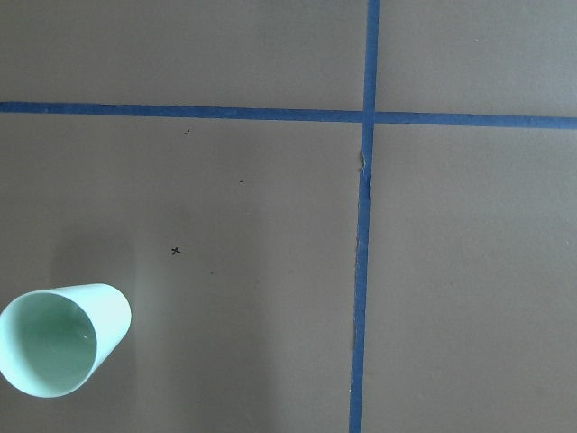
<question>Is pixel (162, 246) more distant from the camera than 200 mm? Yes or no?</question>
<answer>yes</answer>
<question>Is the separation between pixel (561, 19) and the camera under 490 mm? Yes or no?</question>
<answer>yes</answer>
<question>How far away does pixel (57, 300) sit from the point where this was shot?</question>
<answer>347 mm</answer>
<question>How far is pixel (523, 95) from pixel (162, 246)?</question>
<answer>341 mm</answer>
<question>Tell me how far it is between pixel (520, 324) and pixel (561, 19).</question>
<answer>265 mm</answer>
